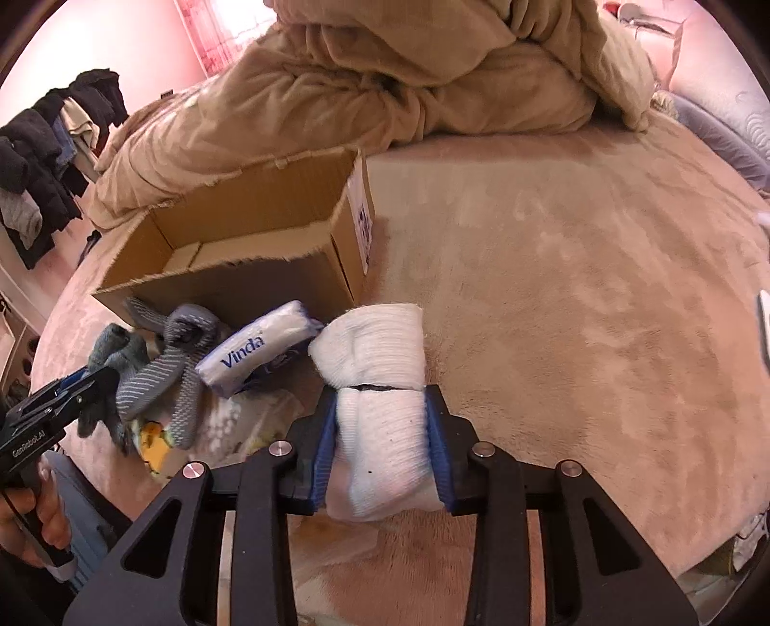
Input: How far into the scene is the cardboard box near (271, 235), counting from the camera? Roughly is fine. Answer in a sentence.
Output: It's roughly 10in from the lens.
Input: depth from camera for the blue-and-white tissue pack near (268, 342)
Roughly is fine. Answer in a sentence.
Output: Its depth is about 4in.
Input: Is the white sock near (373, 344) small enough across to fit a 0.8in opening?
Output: no
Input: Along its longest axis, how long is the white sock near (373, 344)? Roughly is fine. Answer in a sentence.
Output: My estimate is 2in.
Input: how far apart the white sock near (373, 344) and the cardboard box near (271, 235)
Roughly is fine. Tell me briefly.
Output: Close to 8in.
